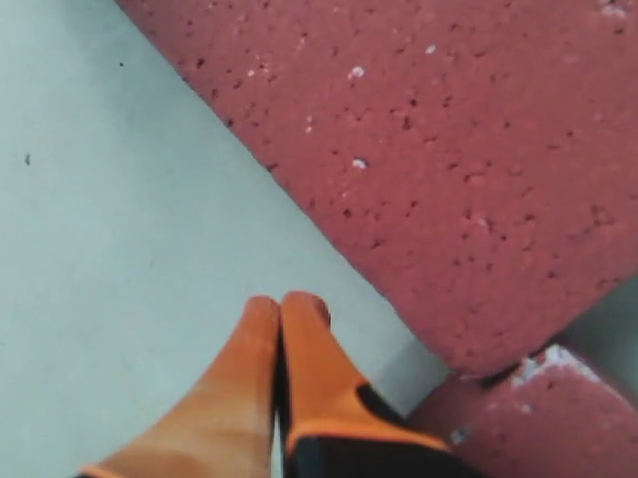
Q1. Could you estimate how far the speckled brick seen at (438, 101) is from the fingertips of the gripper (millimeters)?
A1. Approx. 62 millimeters.

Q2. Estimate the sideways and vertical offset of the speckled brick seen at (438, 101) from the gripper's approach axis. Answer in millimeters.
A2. 34 millimeters to the right, 49 millimeters up.

